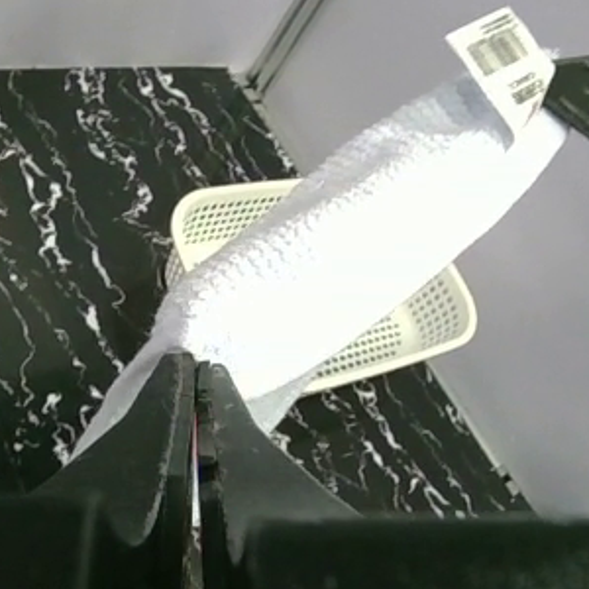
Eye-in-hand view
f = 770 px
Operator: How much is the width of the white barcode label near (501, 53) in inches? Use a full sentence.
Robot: Width-wise, the white barcode label near (501, 53) comes in at 1.4 inches.
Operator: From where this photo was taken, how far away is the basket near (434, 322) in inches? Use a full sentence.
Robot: The estimated depth of the basket near (434, 322) from the camera is 35.4 inches.
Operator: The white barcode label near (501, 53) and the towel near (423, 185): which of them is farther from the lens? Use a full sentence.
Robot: As for the white barcode label near (501, 53) and the towel near (423, 185), the farther away is the white barcode label.
